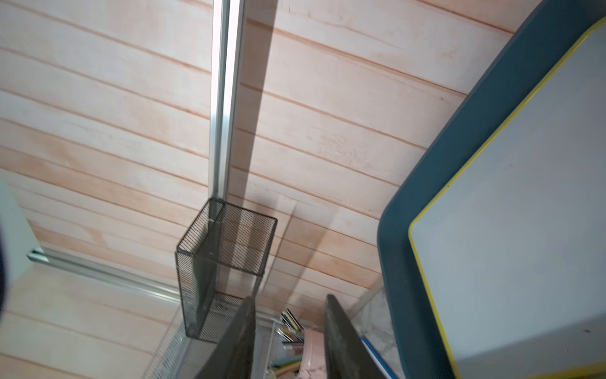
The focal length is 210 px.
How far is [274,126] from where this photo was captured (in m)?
0.346

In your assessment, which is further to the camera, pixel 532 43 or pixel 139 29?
pixel 139 29

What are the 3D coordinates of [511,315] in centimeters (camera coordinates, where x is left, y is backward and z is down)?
(-21.8, -20.9, 11.9)

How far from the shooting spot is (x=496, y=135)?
0.267m

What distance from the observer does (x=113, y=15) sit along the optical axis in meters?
0.295

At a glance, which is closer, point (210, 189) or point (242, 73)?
point (242, 73)

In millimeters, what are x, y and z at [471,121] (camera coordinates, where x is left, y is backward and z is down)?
(-233, -272, -78)

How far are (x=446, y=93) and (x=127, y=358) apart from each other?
83.7 centimetres

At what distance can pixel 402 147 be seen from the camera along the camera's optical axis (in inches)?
12.91

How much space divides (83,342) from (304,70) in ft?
2.551

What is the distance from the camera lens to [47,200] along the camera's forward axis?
0.533 m

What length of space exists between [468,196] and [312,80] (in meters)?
0.259

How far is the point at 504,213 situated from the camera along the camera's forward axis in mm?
238

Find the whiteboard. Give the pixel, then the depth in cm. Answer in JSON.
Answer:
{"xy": [524, 213], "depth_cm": 22.0}

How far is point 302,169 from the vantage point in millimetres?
379

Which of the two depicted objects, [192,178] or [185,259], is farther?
[192,178]

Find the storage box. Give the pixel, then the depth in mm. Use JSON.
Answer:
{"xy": [442, 164], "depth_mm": 308}

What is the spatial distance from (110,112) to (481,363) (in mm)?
614

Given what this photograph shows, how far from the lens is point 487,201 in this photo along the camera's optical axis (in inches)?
10.21
